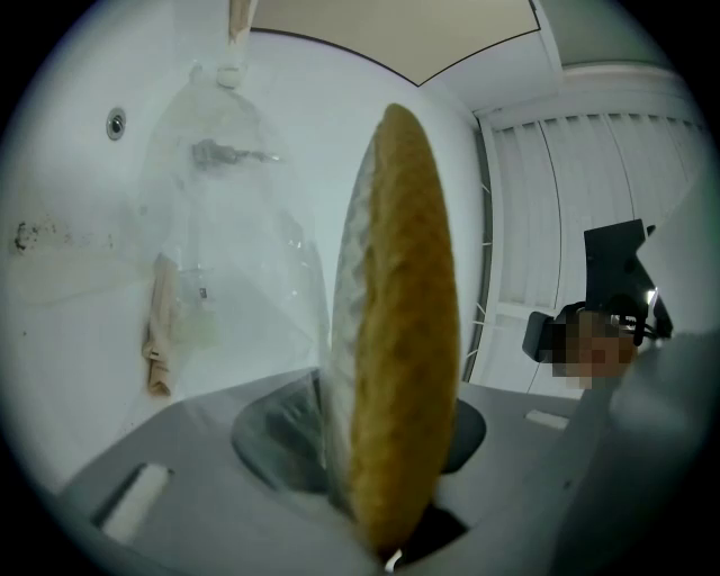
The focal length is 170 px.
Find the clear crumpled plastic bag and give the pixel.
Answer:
(226, 237)

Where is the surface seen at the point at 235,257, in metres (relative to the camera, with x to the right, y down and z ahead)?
(-0.339, -0.081, 0.400)

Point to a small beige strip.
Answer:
(156,338)

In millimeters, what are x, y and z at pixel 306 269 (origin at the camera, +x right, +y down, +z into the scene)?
(-169, -54, 519)

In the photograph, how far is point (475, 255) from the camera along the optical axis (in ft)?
4.155

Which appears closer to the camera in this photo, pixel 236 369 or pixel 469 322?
pixel 236 369

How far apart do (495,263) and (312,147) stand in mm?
1616

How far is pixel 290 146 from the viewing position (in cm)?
42.6

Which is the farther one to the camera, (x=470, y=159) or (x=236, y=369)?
(x=470, y=159)

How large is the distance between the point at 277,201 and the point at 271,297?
28.4cm

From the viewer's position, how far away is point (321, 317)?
566 millimetres

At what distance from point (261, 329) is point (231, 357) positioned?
0.425 feet

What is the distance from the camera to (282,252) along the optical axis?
473 millimetres

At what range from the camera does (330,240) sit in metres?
0.553

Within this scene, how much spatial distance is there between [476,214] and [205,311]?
1.791 meters

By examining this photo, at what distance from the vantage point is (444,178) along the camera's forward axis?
0.906m

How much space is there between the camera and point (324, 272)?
556mm

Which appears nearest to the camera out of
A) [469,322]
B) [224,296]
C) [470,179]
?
[224,296]

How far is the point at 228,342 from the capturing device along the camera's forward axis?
16.05 inches
